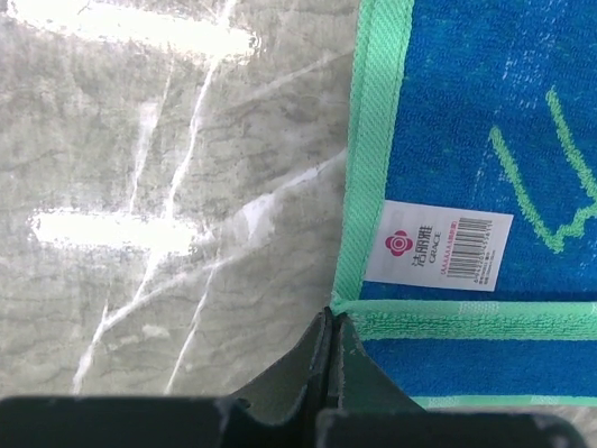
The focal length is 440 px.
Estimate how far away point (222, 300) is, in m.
0.158
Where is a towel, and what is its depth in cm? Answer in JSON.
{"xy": [525, 263], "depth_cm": 17.1}
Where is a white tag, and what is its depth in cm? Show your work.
Position in the image: (428, 246)
Edge pixels: (375, 240), (502, 255)
Span in pixels = √((502 − 375)² + (255 − 240)²) = 128 px
Physical span ≈ 5.0 cm
Depth = focal length × physical span ÷ span in pixels = 440 × 5.0 ÷ 128 = 17.2 cm
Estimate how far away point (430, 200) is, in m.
0.157
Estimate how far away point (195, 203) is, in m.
0.144
